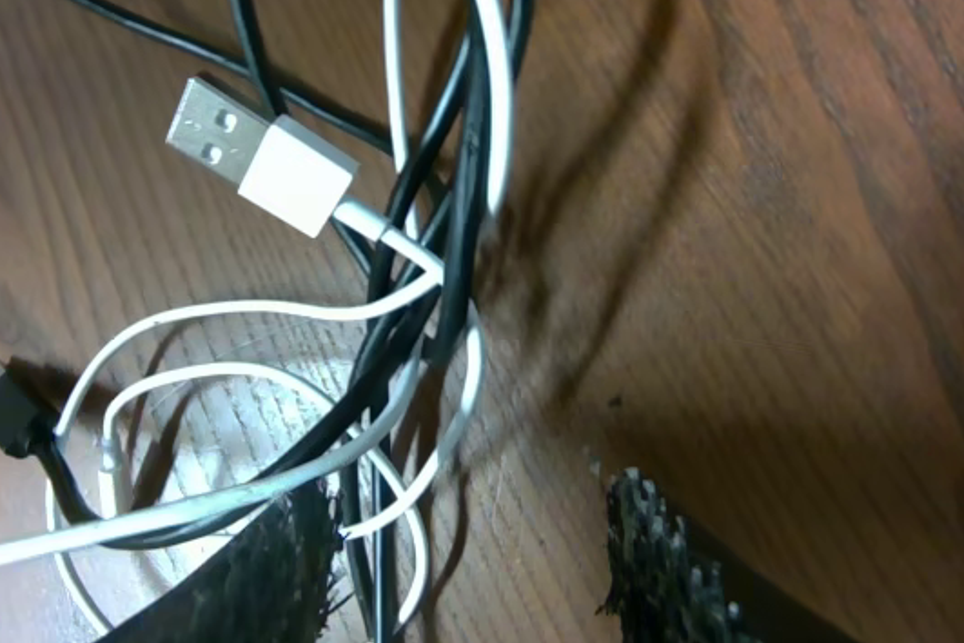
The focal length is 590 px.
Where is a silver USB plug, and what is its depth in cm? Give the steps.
Location: (218, 129)
Opposite edges: (197, 160), (233, 100)
Size in the image = √((233 − 197)² + (160 − 100)²) = 70 px
Real size ≈ 1.1 cm
Depth = focal length × real size / size in the image = 590 × 1.1 / 70 = 9.3 cm
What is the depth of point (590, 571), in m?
0.140
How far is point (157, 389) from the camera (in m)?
0.169
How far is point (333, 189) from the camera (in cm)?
10.1
